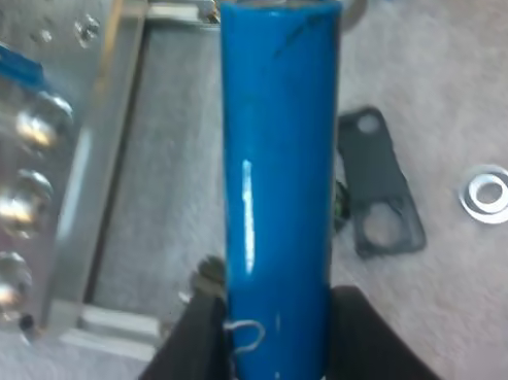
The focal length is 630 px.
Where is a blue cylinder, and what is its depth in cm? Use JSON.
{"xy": [279, 39], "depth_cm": 7.2}
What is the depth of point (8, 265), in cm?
38.5
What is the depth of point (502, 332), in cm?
33.9
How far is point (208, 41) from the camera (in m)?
0.438
